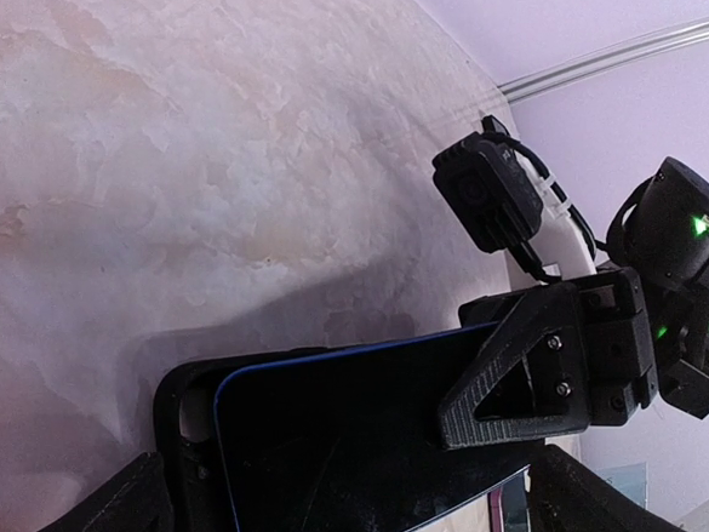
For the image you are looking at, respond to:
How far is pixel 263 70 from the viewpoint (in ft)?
0.566

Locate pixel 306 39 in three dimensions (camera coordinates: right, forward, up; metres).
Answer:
(-0.025, 0.206, 0.121)

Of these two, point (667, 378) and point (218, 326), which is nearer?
point (218, 326)

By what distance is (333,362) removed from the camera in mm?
132

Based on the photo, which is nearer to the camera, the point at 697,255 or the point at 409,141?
the point at 697,255

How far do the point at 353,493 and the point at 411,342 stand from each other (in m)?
0.056

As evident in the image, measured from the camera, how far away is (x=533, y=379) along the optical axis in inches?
6.82

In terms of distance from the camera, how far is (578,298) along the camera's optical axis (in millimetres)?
173

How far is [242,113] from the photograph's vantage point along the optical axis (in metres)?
0.157

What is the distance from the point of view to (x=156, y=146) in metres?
0.123

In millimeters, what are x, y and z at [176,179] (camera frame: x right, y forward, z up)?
(-57, 127, 28)

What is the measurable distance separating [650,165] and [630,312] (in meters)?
0.606

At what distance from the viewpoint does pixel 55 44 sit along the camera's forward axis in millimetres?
95

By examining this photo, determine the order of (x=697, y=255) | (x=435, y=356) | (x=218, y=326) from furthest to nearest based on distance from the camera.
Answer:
(x=697, y=255) → (x=435, y=356) → (x=218, y=326)

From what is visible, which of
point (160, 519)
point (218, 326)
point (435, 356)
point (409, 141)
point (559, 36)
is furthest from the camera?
point (559, 36)

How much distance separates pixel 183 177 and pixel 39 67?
0.197 feet

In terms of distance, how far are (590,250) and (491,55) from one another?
0.535 metres

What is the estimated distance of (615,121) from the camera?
0.623m

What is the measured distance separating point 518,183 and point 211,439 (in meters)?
0.159

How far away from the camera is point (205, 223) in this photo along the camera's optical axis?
0.133 meters

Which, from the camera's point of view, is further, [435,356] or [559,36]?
[559,36]

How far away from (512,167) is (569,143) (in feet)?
1.995

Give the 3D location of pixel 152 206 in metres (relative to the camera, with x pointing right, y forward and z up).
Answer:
(-0.061, 0.118, 0.018)
